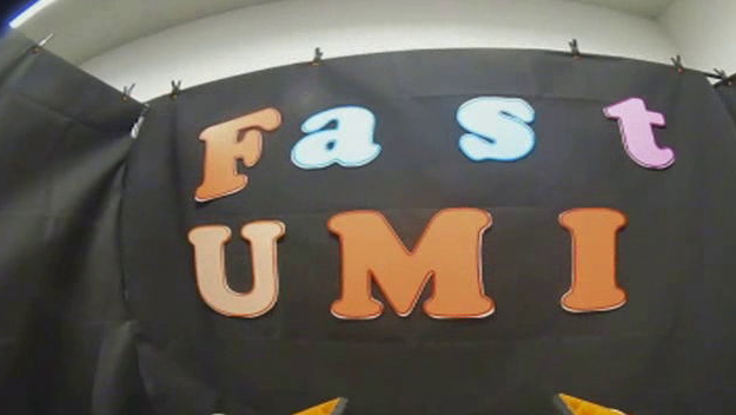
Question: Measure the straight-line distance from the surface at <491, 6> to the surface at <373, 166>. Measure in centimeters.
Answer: approx. 125.7 cm

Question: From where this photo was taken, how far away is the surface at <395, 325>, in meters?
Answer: approx. 0.900 m

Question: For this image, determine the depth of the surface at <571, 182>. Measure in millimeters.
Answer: approx. 877 mm

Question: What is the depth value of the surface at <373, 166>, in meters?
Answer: approx. 1.013 m

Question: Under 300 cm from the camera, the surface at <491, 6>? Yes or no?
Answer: yes

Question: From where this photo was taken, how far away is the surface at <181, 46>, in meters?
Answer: approx. 1.789 m

